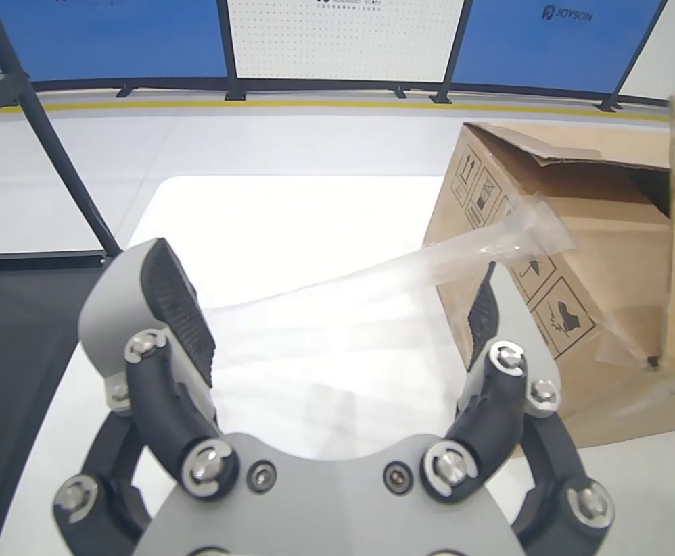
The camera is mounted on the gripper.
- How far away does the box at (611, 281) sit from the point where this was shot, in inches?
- Measured from the camera, the box at (611, 281) is 6.8 inches away.
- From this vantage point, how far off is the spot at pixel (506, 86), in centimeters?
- Measured from the camera, the spot at pixel (506, 86) is 225.6 centimeters away.
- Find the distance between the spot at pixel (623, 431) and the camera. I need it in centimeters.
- The range from the camera to the spot at pixel (623, 431) is 24.4 centimeters.
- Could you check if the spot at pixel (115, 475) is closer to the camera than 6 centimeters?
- No
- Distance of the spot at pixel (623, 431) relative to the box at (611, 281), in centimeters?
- The Euclidean distance from the box at (611, 281) to the spot at pixel (623, 431) measures 15.3 centimeters.
